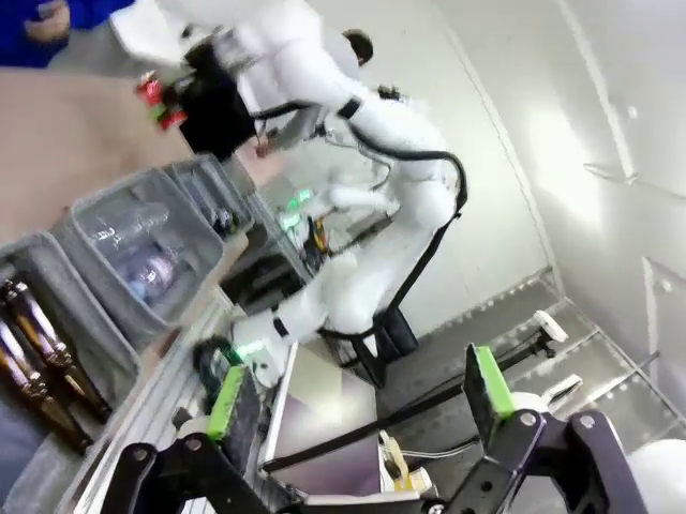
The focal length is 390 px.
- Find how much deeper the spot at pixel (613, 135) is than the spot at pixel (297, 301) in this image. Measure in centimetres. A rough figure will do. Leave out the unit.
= 62
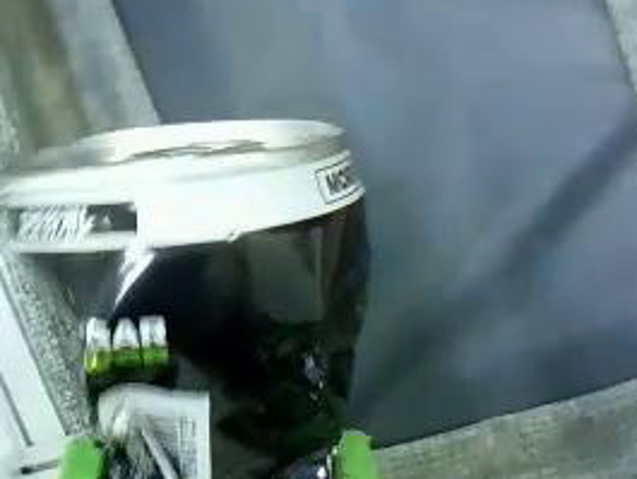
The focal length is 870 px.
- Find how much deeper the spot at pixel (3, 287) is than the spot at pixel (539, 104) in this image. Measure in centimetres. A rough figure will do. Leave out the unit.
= 21
